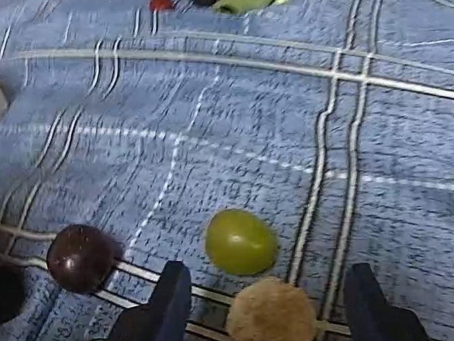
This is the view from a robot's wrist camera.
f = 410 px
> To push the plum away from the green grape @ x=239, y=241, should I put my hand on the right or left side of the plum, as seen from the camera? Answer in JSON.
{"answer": "right"}
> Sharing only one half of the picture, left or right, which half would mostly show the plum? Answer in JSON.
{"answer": "left"}
